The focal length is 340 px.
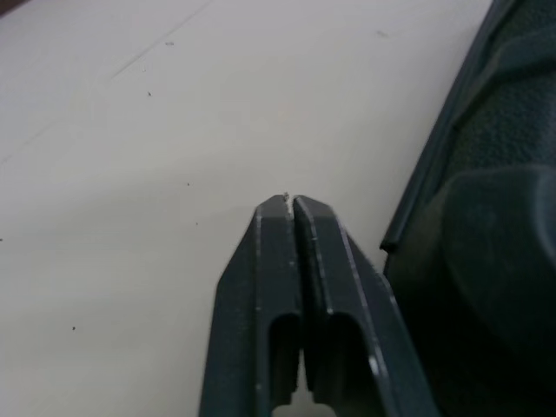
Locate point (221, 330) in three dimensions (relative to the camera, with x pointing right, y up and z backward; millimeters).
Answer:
(-10, -20, -58)

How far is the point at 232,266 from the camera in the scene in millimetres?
67

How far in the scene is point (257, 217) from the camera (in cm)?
7.4

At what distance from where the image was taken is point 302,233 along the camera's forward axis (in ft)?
0.236

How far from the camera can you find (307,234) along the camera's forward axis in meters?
0.070

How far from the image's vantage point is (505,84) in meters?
0.077

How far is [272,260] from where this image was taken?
0.064m

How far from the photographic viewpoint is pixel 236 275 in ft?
0.213

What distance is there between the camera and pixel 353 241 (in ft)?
0.228

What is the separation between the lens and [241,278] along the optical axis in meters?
0.064
